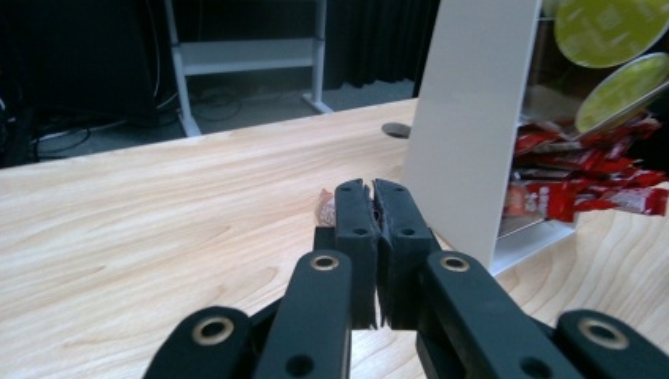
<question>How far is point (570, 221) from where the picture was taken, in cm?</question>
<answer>22</answer>
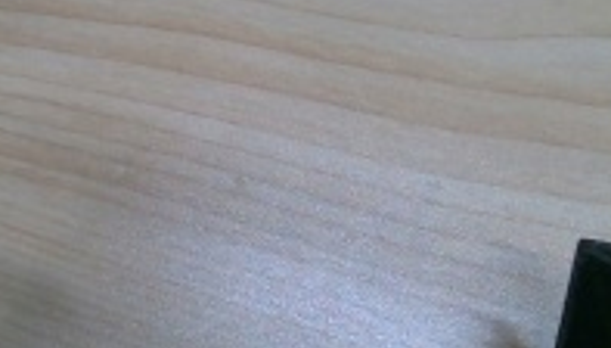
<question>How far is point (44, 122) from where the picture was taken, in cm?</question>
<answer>12</answer>
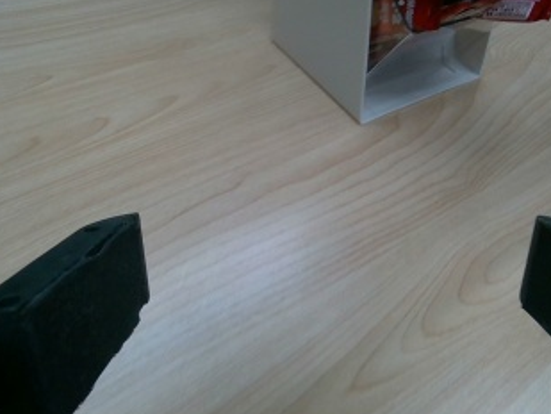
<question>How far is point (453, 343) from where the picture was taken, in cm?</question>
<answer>19</answer>
